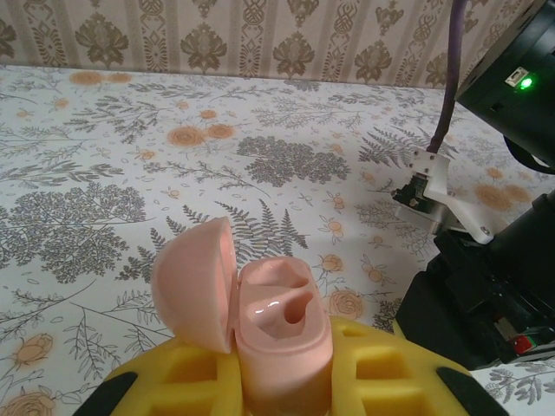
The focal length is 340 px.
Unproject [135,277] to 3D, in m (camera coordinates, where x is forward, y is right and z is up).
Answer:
(0.258, -0.111, -0.053)

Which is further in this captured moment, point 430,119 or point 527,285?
point 430,119

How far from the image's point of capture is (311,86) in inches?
20.78

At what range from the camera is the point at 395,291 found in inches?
11.23

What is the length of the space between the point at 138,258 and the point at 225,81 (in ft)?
1.052

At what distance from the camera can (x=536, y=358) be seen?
0.565 feet

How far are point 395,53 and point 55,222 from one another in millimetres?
559

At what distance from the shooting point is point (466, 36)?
578 millimetres

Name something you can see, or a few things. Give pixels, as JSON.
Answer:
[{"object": "pink charging case", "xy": [282, 334]}]

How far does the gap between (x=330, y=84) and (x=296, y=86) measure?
62 mm

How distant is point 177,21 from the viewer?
1.575 ft

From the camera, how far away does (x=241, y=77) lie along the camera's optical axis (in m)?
0.511

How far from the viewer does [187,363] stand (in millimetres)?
70

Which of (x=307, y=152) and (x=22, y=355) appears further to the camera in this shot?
(x=307, y=152)

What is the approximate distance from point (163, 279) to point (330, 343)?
3.6 cm

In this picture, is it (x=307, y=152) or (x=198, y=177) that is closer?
(x=198, y=177)

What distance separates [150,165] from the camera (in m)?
0.347

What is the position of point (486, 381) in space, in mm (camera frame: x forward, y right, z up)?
(243, 150, -126)
